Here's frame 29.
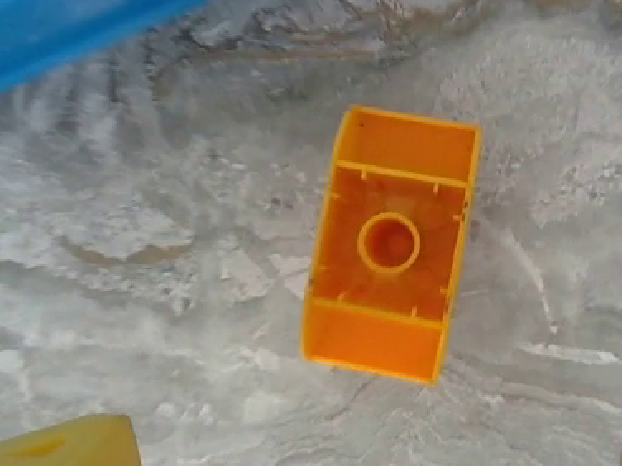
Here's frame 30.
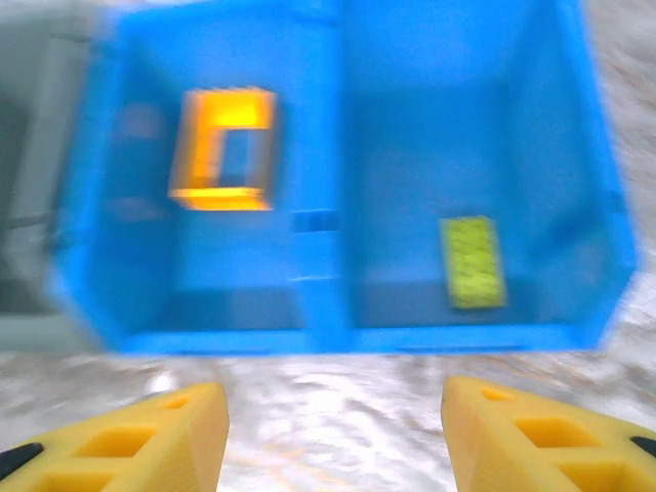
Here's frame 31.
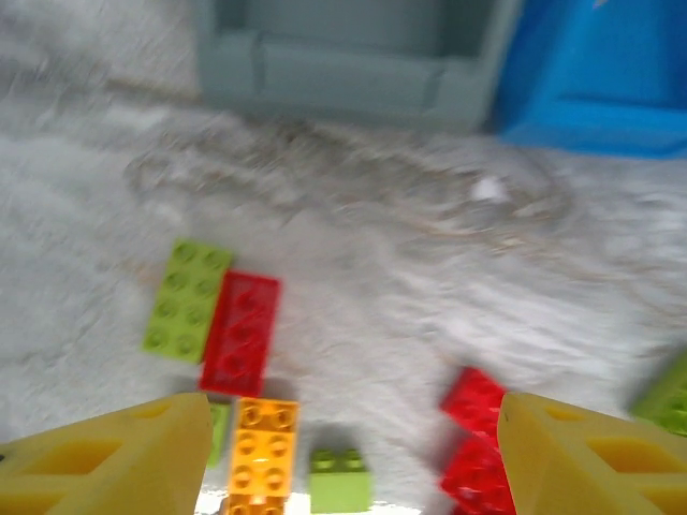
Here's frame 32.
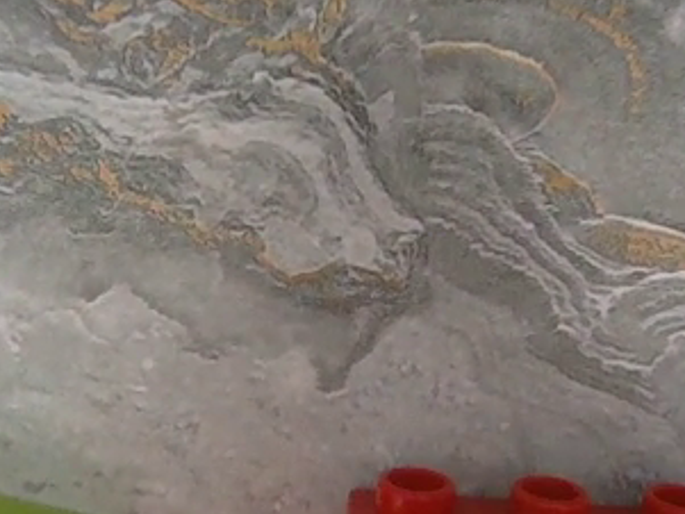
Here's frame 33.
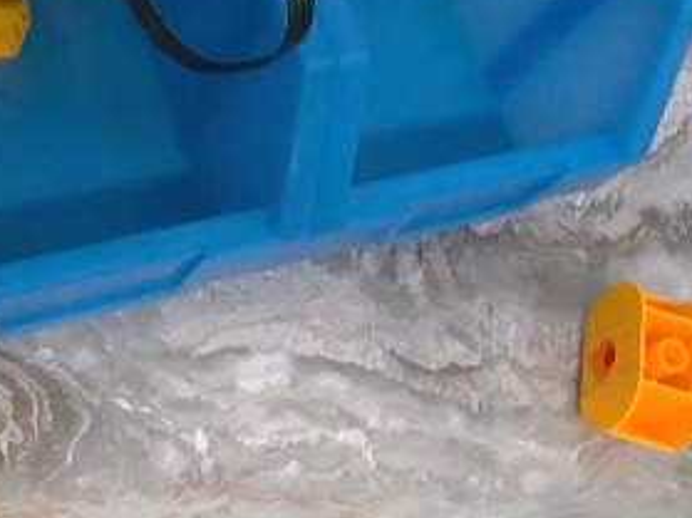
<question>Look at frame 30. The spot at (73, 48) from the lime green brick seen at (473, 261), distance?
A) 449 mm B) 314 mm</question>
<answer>B</answer>
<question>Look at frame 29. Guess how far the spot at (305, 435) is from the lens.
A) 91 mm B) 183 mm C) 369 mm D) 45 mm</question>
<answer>B</answer>
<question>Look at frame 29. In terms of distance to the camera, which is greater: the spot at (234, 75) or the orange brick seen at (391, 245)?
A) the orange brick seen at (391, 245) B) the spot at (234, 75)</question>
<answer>B</answer>
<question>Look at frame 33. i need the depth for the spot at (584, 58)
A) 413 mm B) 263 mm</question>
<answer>A</answer>
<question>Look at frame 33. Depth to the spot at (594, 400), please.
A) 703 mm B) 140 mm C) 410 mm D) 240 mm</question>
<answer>C</answer>
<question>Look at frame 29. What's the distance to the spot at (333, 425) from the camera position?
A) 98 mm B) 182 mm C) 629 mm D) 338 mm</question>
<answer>B</answer>
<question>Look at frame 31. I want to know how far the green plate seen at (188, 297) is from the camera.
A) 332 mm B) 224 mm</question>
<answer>B</answer>
